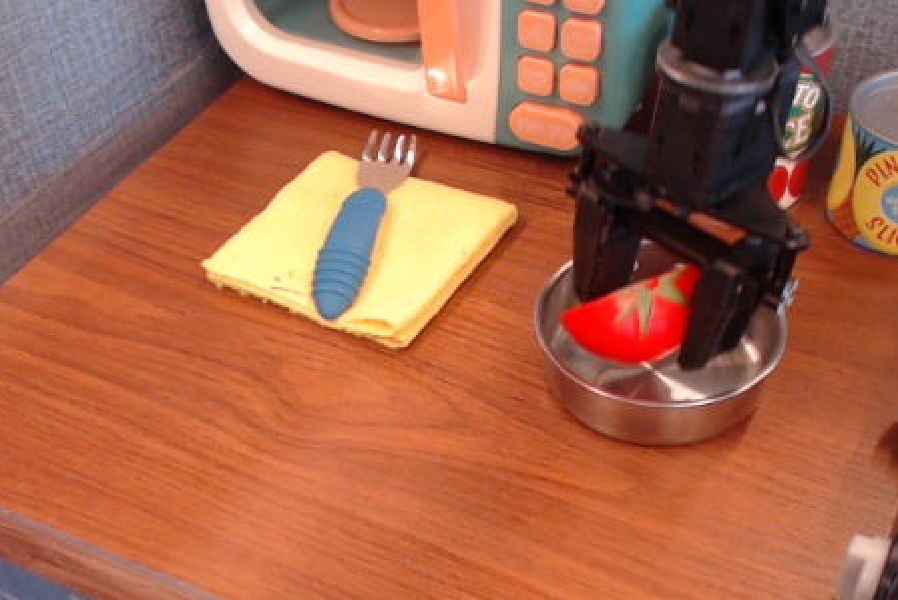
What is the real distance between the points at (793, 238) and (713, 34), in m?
0.07
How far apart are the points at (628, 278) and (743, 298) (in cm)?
7.2
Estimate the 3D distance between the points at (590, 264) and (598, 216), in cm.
2.2
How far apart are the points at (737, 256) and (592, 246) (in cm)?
6.2
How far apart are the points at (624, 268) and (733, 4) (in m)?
0.13
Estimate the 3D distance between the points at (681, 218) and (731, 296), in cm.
4.1
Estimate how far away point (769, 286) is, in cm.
42.2
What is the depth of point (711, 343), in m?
0.44
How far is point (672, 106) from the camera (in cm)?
41.3
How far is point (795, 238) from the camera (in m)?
0.41
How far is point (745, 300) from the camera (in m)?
0.43
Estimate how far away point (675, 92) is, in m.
0.41
